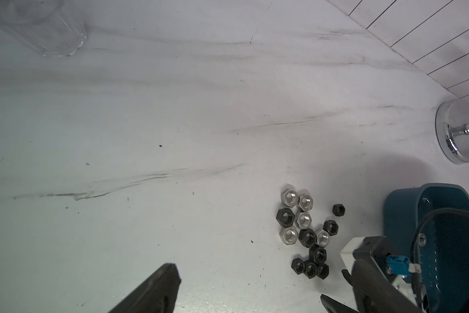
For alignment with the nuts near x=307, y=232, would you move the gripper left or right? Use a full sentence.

The nuts near x=307, y=232 are positioned to the gripper's right.

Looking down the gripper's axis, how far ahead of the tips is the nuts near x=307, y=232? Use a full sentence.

In the gripper's forward direction, the gap from the tips to the nuts near x=307, y=232 measures 144 millimetres.

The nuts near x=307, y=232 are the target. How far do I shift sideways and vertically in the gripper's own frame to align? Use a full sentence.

To center the nuts near x=307, y=232 on the tool axis, the gripper moves 76 millimetres to the right and 125 millimetres down.

